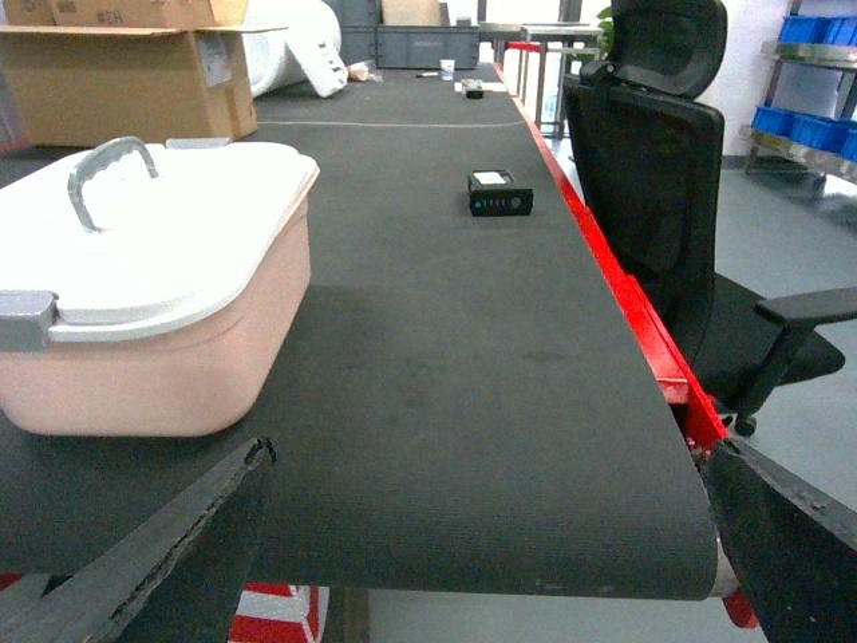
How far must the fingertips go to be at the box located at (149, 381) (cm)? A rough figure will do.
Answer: Close to 33 cm.
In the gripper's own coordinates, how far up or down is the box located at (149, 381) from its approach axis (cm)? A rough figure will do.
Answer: You'd move 14 cm down.
